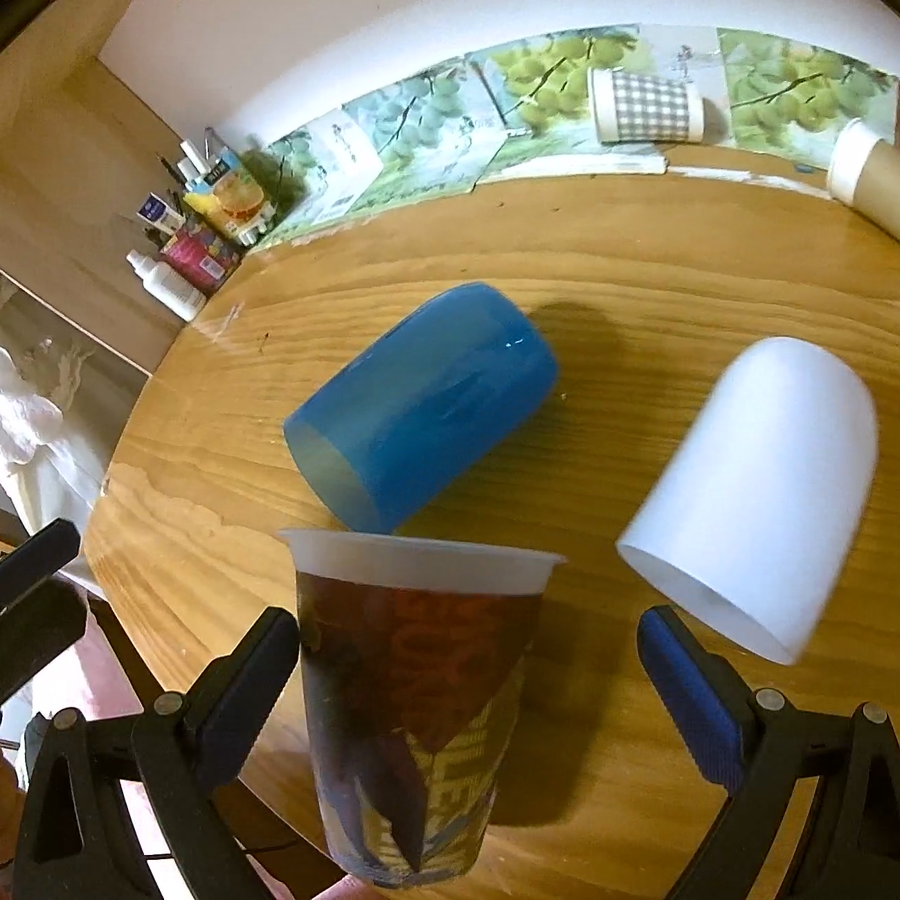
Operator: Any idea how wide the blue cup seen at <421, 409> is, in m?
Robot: around 0.062m
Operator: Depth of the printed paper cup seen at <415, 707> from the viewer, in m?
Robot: around 0.087m
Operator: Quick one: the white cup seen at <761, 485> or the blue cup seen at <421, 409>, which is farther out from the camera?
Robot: the blue cup
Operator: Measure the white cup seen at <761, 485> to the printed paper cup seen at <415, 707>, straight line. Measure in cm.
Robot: around 10.1cm
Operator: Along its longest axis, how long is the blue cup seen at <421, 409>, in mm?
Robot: around 102mm
